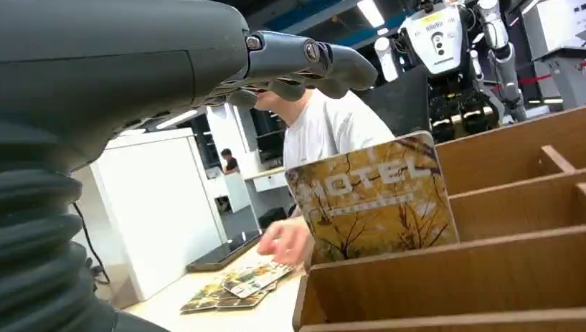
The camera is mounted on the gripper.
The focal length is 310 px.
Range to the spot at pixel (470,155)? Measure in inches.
5.7 inches
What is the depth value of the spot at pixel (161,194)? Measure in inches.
20.7 inches
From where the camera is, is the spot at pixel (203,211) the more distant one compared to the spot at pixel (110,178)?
Yep
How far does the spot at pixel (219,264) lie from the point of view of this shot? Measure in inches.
19.0 inches
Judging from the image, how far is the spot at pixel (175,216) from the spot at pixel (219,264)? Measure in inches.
4.9 inches
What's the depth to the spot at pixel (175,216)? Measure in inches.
21.1 inches
